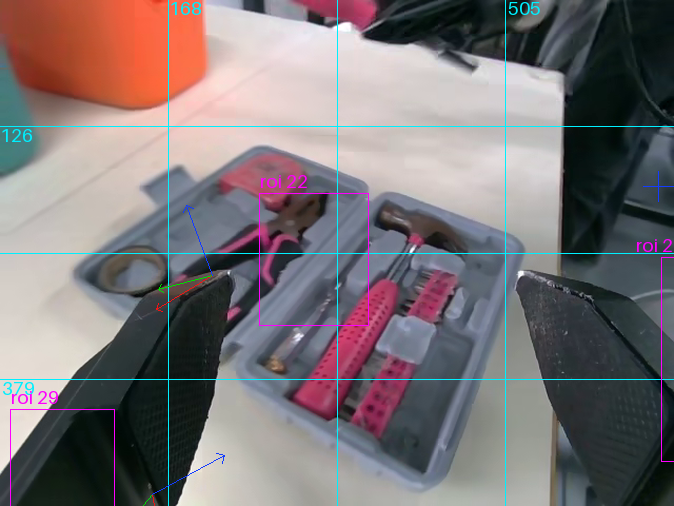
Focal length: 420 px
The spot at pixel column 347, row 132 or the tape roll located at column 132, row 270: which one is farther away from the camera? The spot at pixel column 347, row 132, by depth.
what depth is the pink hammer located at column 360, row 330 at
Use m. Its depth is about 0.243 m.
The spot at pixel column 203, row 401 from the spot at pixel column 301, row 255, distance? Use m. About 0.209 m apart.
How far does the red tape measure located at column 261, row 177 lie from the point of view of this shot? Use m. Around 0.336 m.
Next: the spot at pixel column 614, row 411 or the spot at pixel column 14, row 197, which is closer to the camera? The spot at pixel column 614, row 411, I think.
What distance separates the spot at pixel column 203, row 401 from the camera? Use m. 0.081 m, roughly.
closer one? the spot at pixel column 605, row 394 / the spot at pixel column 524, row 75 The spot at pixel column 605, row 394 is closest.
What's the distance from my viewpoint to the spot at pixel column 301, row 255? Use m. I'd estimate 0.288 m.
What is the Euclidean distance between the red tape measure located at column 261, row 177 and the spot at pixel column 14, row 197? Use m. 0.199 m or so.
